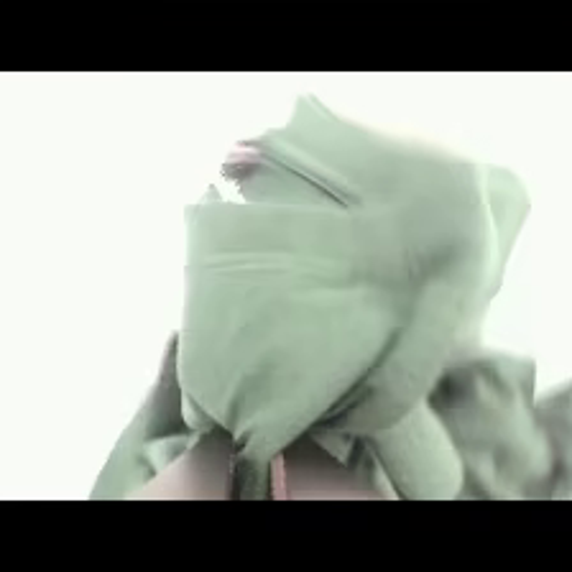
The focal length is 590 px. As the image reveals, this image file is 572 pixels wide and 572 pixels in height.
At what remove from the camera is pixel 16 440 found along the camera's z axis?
0.382 meters

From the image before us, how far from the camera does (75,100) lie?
0.338 metres

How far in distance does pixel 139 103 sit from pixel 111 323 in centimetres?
13.0

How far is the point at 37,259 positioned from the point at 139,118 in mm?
107

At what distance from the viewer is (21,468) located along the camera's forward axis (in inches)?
15.07

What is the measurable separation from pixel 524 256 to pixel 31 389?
30.6 centimetres

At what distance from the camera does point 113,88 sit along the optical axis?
33.3 centimetres

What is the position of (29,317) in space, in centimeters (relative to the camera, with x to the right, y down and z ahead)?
(-13.9, 0.0, 37.0)

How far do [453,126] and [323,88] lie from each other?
0.074m

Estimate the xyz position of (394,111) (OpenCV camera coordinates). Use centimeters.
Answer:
(8.0, -11.3, 32.1)

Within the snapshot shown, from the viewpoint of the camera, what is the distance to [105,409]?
0.372 meters

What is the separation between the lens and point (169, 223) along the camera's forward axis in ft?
1.125

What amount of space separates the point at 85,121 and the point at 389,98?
17.3cm

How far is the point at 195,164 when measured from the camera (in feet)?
1.099

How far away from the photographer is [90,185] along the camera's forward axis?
0.348m

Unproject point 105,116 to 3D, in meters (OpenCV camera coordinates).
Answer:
(-0.082, -0.116, 0.337)

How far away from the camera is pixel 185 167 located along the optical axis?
13.23 inches

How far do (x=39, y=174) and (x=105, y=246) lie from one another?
58 mm
